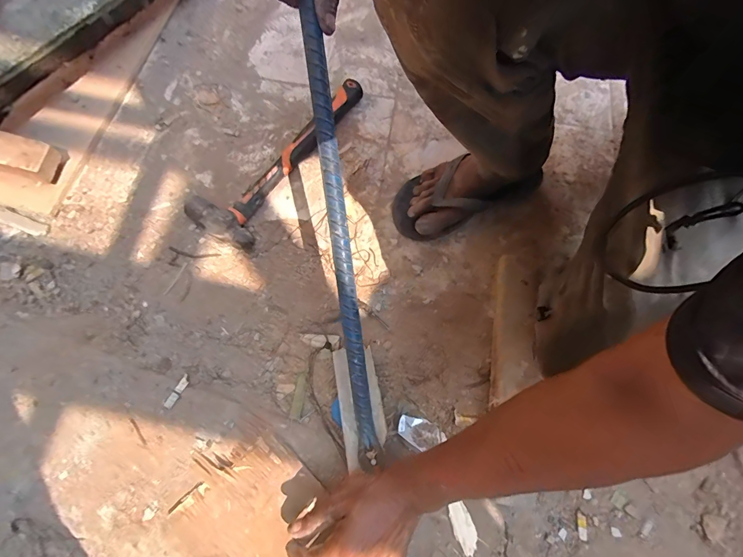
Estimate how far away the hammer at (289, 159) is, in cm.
60.6
